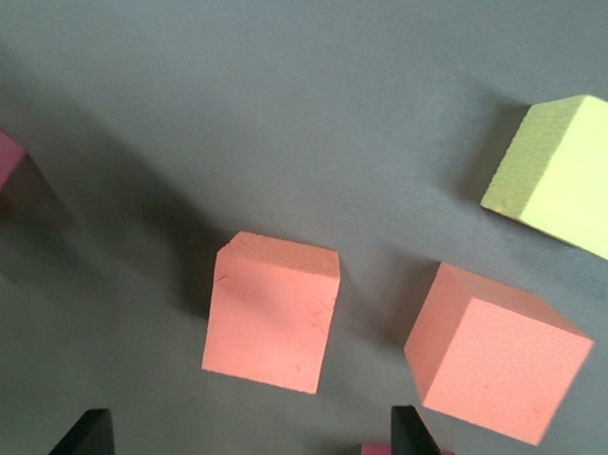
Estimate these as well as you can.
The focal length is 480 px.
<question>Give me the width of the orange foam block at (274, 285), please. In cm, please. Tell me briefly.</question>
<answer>Looks like 5.6 cm.</answer>
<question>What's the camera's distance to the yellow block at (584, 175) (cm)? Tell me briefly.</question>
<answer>It's 20.0 cm away.</answer>
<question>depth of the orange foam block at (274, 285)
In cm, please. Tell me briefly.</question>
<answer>Its depth is about 22.0 cm.</answer>
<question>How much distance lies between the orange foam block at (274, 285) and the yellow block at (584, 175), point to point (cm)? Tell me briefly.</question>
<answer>~14.3 cm</answer>
